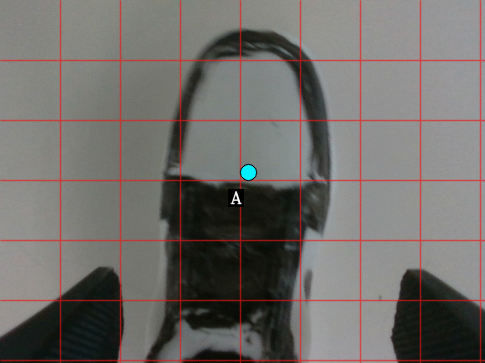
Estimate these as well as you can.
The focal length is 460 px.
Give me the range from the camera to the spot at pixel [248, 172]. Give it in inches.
5

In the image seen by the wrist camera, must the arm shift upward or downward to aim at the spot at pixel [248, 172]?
up

